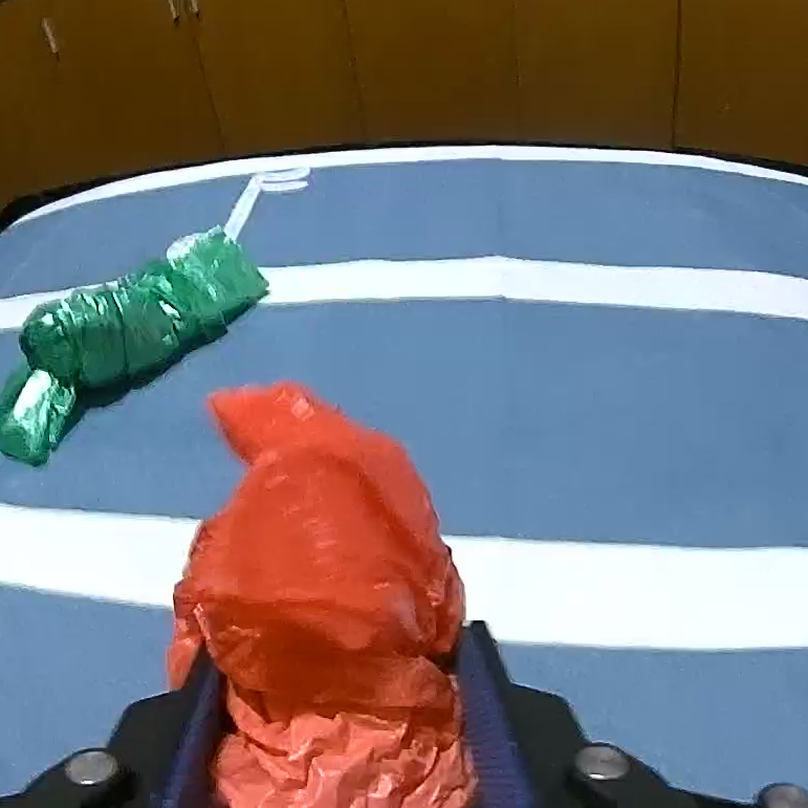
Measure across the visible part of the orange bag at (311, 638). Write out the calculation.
True size ≈ 5.2 cm
Edge pixels: (169, 648), (461, 628)
Size in the image = √((461 − 169)² + (648 − 628)²) = 293 px
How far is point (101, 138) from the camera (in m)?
1.503
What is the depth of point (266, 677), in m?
0.094
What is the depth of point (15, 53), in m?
1.298
